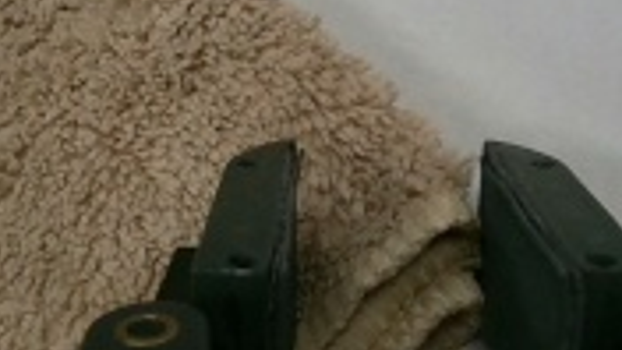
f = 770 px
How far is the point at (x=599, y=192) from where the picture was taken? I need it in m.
0.11 m.

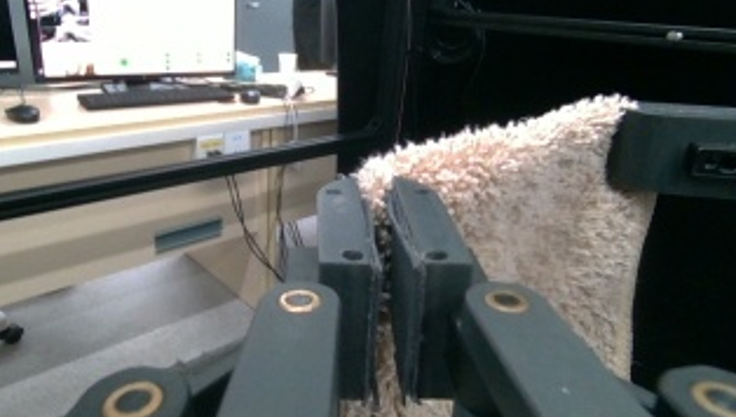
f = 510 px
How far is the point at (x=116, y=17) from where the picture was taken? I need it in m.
1.35 m.

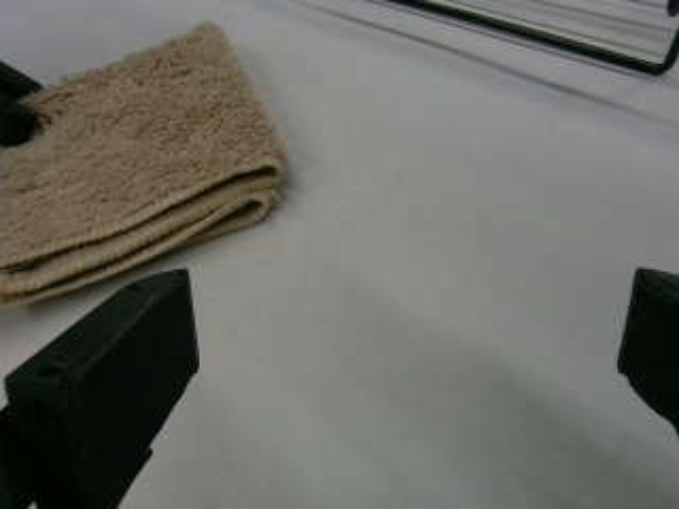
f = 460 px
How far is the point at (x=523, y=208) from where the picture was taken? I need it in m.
0.17 m.

